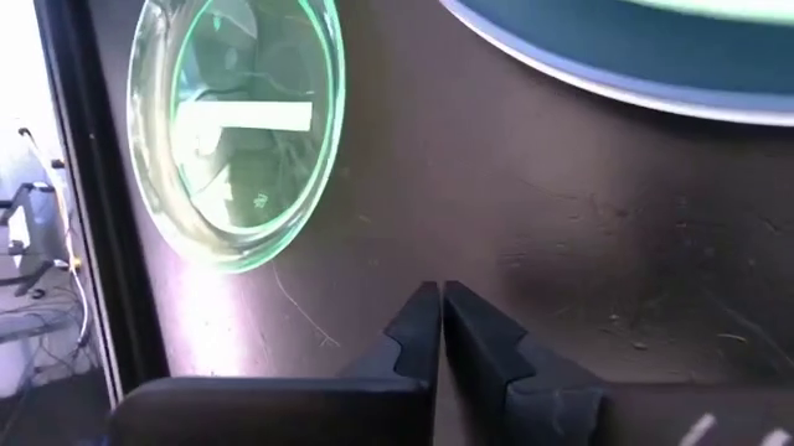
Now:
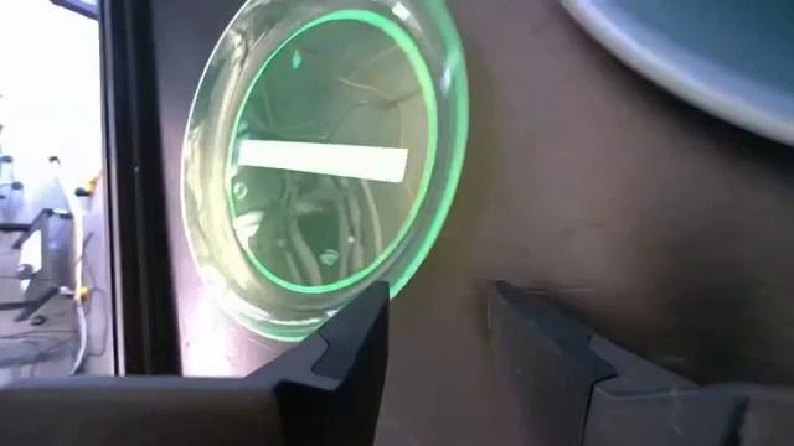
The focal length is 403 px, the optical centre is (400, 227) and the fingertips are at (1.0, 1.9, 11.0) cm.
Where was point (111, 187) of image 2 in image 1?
[70, 156]
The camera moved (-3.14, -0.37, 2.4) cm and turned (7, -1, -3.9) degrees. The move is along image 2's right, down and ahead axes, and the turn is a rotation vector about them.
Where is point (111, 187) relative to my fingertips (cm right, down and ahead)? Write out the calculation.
Match in image 1: (70, 156)
Lens distortion: small, but the shift is too small to rely on once the turn is undone
Depth ≈ 24.2 cm
Right of the camera ≈ -17.6 cm
Down from the camera ≈ -2.4 cm
From the fingertips = (right, down, depth) - fingertips = (-17.6, -2.4, 24.2) - (1.0, 1.9, 11.0) = (-18.6, -4.3, 13.2) cm
Is that point where the fingertips would close? no
